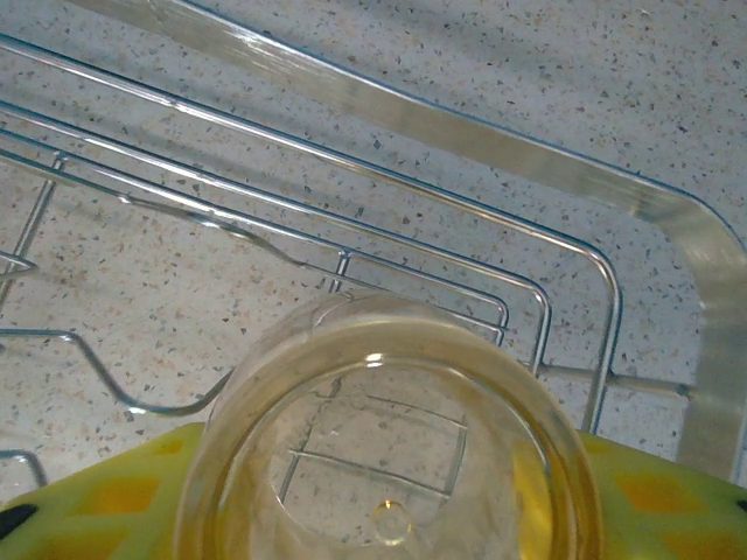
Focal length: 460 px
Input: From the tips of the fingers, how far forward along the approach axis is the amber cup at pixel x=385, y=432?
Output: The amber cup at pixel x=385, y=432 is 70mm ahead.
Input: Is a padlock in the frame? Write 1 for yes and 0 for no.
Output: 0
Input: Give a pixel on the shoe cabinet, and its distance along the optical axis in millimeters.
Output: This photo doesn't show any shoe cabinet.
